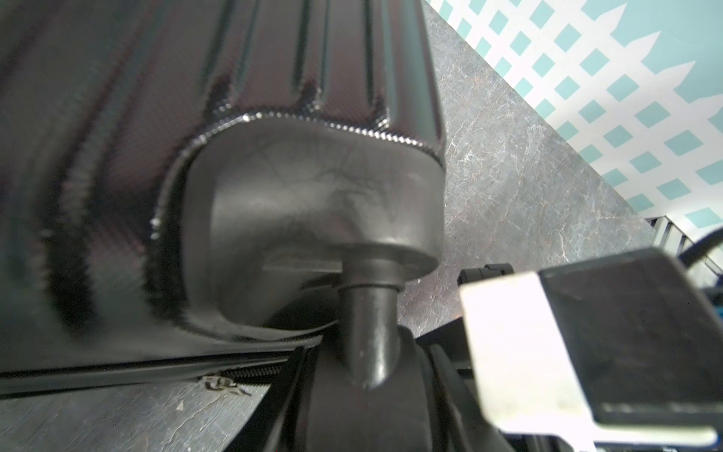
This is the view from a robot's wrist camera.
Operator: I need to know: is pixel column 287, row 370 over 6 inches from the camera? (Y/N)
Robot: N
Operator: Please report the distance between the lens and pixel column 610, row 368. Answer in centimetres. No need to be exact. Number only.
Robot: 5
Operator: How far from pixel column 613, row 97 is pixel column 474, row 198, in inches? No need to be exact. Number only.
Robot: 13
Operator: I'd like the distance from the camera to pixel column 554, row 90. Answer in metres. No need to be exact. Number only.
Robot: 0.50
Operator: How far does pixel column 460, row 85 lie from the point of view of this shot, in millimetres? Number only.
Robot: 451
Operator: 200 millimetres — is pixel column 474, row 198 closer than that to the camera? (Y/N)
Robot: N
